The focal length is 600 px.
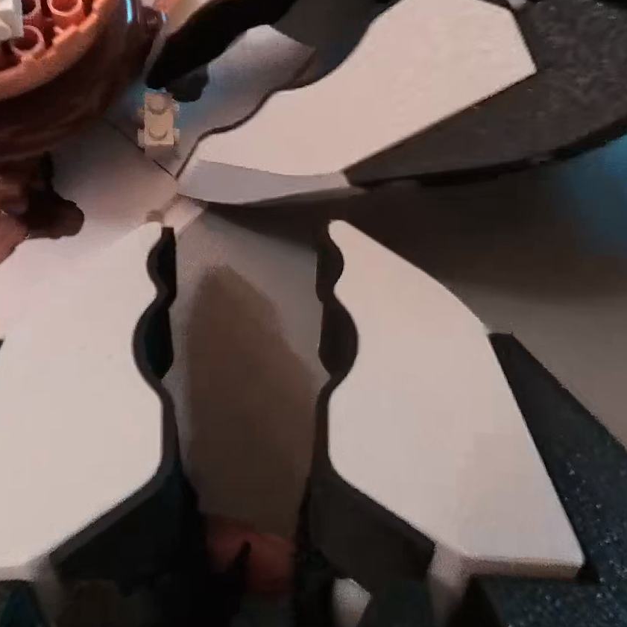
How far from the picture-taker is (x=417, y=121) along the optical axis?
11.8 centimetres

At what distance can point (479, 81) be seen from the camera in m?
0.112

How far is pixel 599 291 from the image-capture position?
186mm

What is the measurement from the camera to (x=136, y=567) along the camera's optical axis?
0.240 ft

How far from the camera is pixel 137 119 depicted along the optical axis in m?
0.164

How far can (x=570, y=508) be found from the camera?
7.3 centimetres

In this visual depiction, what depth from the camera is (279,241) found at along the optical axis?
168mm

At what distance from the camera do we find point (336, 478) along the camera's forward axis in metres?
0.074

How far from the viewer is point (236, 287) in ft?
0.534

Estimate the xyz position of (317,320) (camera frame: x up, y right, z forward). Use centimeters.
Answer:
(-0.1, 0.0, 16.6)
